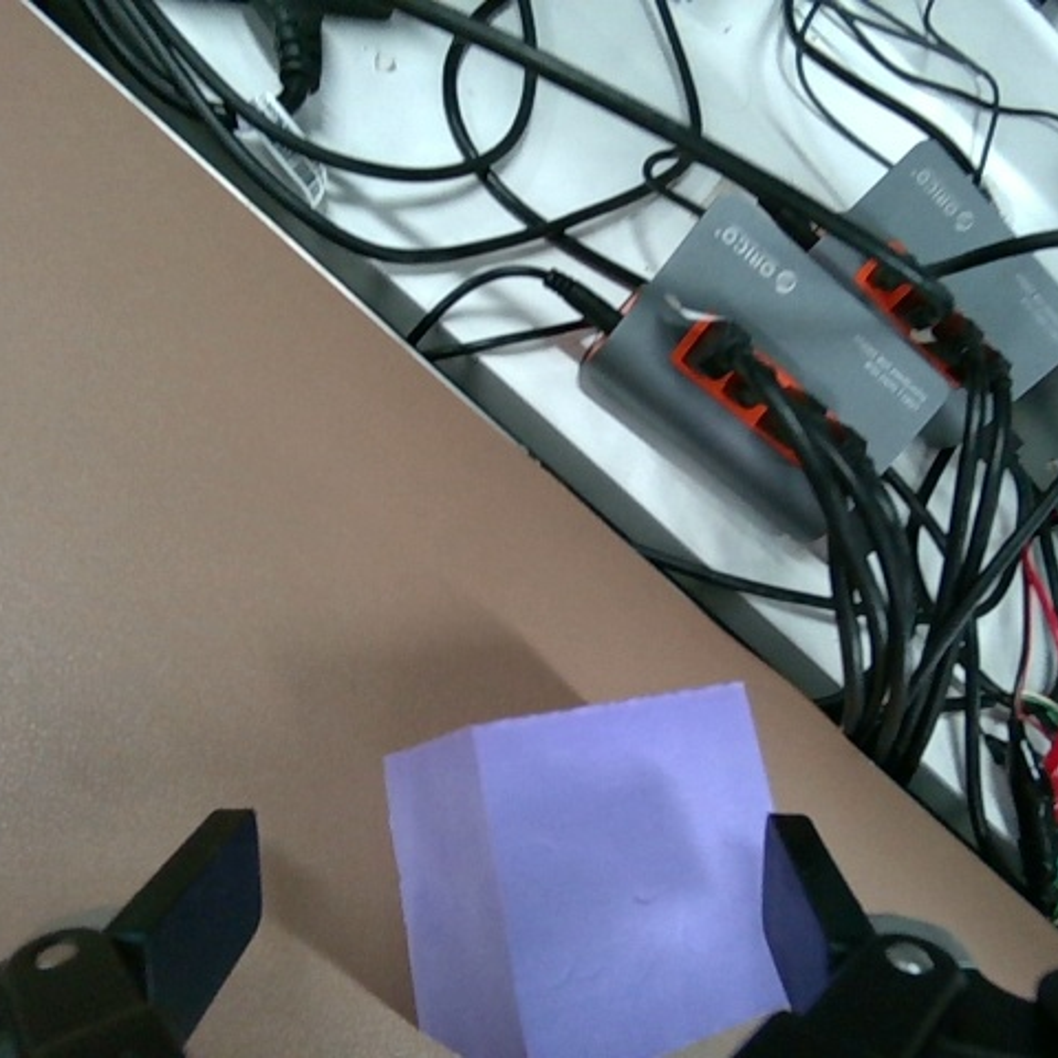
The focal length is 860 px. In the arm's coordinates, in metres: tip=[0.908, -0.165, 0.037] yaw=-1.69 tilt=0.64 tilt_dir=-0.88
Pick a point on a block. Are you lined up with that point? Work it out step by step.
Block: pixel (602, 862)
Going straight down, the gripper lands at: (510, 861)
Offset right in the picture ≈ 0.008 m
Offset up in the picture ≈ 0.000 m
Picture right, in the arm's axes = (cos(yaw), sin(yaw)) = (cos(-1.69), sin(-1.69)) = (-0.119, -0.993)
Picture up, in the arm's axes = (-sin(yaw), cos(yaw)) = (0.993, -0.119)
Move = offset right · picture right + offset up · picture up = 0.008 · (-0.119, -0.993) + 0.000 · (0.993, -0.119) = (-0.001, -0.008) m
New position = tip + move = (0.908, -0.165) + (-0.001, -0.008) = (0.907, -0.173) m
Distance to move = √((-0.001)² + (-0.008)²) = 0.008 m
Lined up (within 0.02 m)? 0.008 < 0.02, so yes
